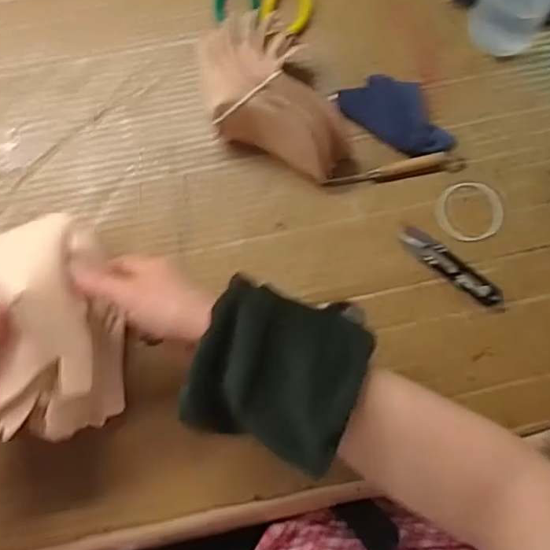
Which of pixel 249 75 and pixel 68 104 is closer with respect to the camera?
pixel 249 75

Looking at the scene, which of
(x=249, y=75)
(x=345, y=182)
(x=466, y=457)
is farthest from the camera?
(x=345, y=182)

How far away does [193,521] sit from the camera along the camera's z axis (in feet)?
1.534

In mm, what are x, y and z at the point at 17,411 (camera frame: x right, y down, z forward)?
(-180, 89, 406)

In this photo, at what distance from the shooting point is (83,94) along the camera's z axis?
531mm

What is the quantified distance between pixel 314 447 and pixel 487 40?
42.3 centimetres

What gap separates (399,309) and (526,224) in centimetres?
14.1

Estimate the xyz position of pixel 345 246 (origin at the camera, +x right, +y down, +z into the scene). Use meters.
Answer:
(0.064, -0.031, 0.501)

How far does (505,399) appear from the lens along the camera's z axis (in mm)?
479

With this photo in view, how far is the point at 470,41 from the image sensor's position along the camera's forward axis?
52.9cm

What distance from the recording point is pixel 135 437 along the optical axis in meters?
0.472

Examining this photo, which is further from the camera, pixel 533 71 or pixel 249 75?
pixel 533 71

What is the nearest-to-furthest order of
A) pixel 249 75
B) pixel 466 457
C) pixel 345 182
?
pixel 466 457, pixel 249 75, pixel 345 182

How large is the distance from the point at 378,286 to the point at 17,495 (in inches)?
13.35

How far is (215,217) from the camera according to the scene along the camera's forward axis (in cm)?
50.4

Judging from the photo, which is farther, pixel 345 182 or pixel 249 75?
pixel 345 182

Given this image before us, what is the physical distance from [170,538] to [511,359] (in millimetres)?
308

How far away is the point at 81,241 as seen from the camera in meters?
0.455

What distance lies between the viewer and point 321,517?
1.647ft

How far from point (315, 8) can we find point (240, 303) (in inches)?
13.73

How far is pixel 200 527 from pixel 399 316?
230 millimetres

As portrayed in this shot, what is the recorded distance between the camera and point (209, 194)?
50.7 cm

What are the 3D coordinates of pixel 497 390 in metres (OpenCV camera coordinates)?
(0.186, 0.090, 0.482)
